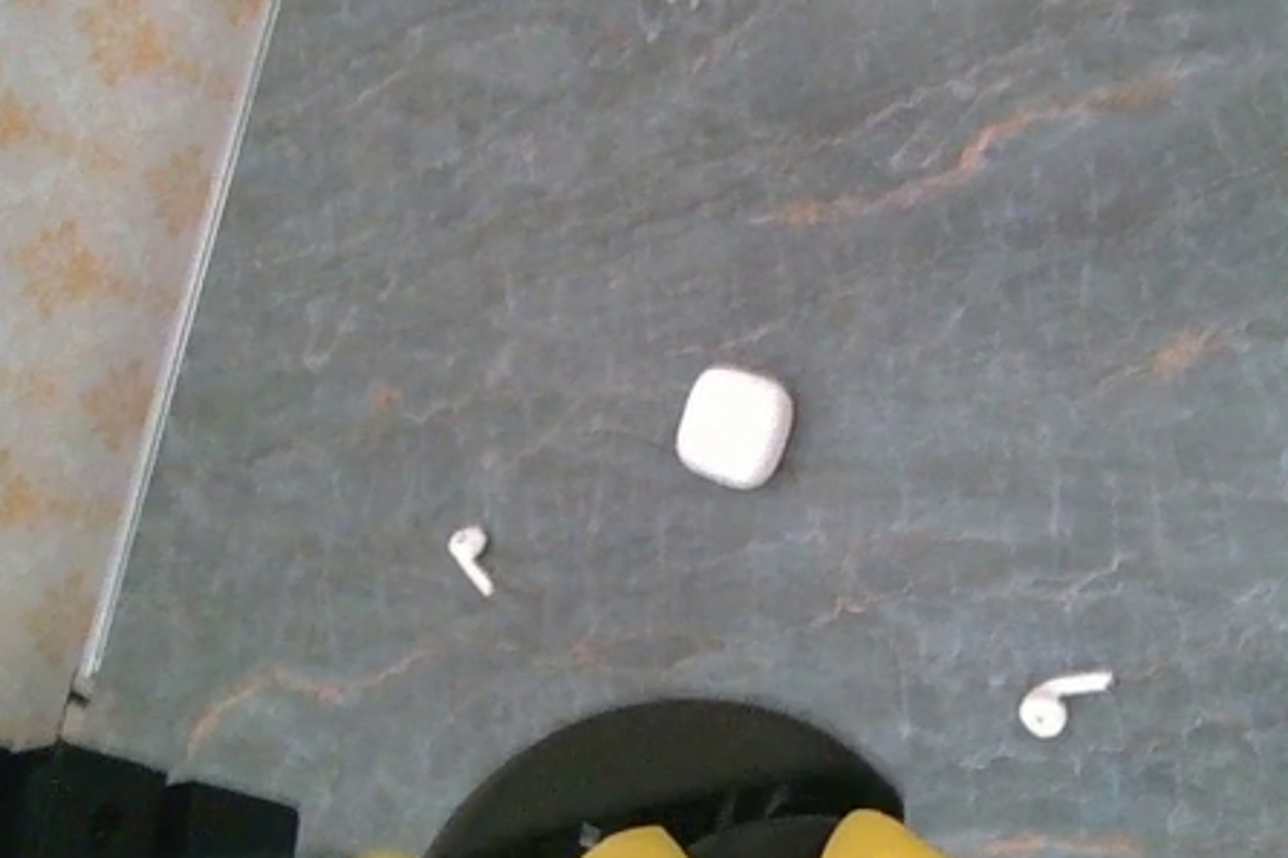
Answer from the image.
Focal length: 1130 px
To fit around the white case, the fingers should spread 4.5 cm.
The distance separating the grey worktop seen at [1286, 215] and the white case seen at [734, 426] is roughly 21.2 cm.
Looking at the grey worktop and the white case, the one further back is the white case.
